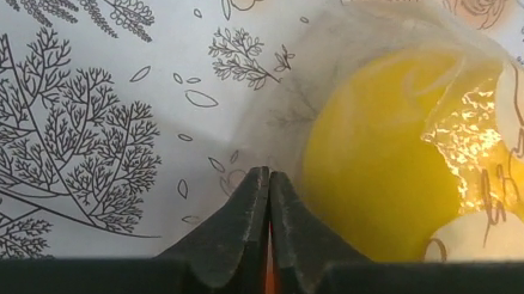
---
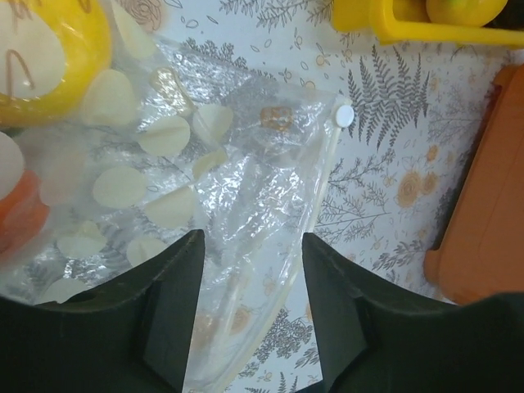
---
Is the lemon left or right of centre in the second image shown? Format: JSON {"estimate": "right"}
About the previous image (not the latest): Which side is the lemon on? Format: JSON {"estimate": "right"}
